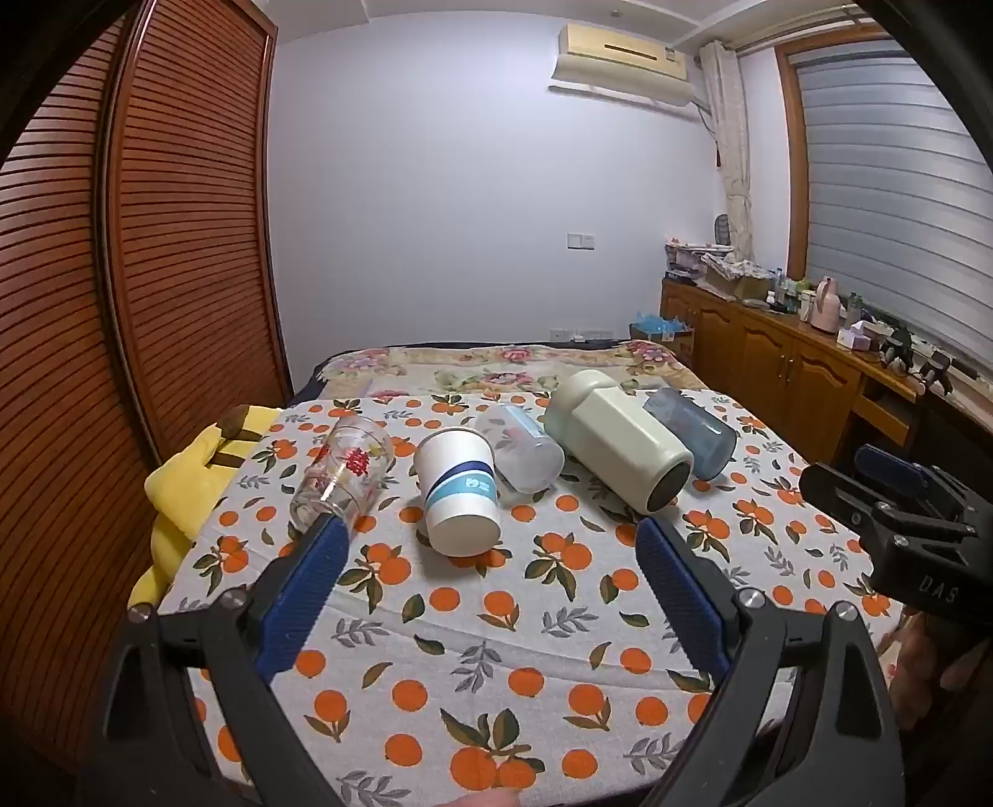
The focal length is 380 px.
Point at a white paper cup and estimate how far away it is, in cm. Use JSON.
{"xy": [453, 460], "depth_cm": 28.4}
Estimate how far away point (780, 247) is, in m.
1.56
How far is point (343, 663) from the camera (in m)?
0.18
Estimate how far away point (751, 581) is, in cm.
23.2
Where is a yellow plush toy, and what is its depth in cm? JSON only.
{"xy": [187, 486], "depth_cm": 40.9}
